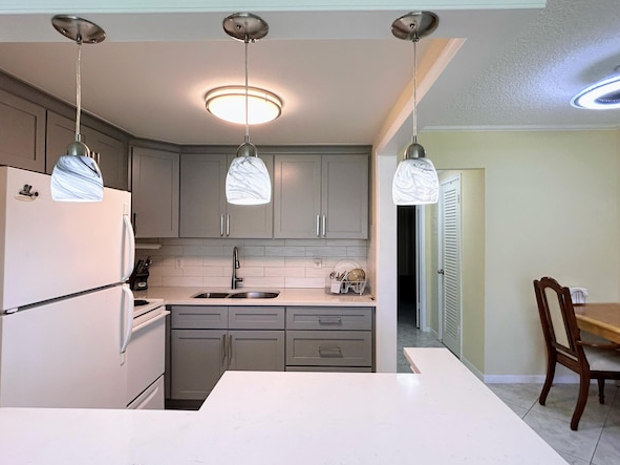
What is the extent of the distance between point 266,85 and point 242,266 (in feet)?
6.27

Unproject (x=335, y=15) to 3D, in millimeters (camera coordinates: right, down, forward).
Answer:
(66, -566, 803)

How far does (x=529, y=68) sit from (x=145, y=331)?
2898mm

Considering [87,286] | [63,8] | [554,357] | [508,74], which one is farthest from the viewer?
[554,357]

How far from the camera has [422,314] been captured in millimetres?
4603

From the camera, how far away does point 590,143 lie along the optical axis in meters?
2.81

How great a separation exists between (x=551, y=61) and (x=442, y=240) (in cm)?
256

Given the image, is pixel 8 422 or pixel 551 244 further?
pixel 551 244

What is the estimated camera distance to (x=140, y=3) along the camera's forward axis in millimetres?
795

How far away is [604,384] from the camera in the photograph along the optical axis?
2804mm

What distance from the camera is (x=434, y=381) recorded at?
1.11m

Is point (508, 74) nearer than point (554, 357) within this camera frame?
Yes

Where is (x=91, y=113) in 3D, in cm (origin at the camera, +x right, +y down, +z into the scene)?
(-150, -82, 214)

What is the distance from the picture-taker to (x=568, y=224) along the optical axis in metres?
2.85

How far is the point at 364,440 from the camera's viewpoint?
79 cm

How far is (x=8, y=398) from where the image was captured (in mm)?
1120

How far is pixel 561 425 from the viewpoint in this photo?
7.60ft

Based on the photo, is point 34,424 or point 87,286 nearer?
point 34,424

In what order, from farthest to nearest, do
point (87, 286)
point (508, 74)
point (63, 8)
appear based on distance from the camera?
point (508, 74), point (87, 286), point (63, 8)

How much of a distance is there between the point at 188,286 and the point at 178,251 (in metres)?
0.36

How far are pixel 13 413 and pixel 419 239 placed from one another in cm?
434

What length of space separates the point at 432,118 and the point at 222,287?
2415 mm

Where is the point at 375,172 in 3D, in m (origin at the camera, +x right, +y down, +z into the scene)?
(0.55, -0.51, 2.64)
